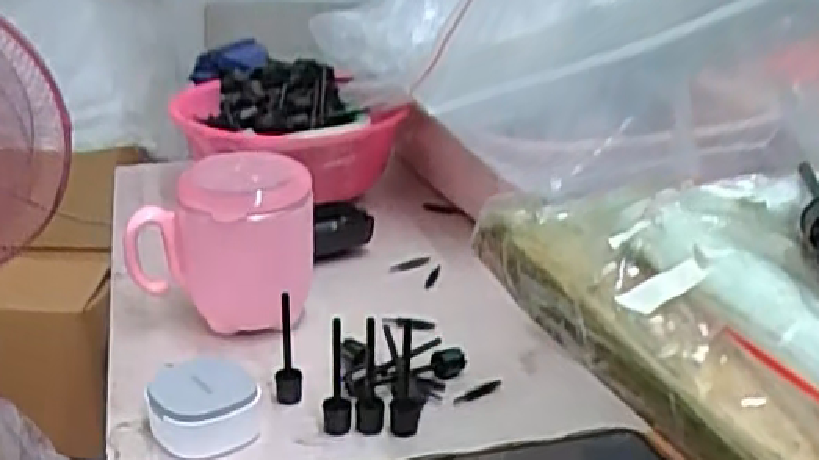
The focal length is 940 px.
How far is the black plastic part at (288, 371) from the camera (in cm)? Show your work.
Edges: (287, 292), (287, 405)
Actual size ≈ 6.0 cm
Size in pixels = 405 − 292 = 113 px
Distance from the camera = focal length × actual size / size in pixels = 940 × 6.0 / 113 = 49.9 cm
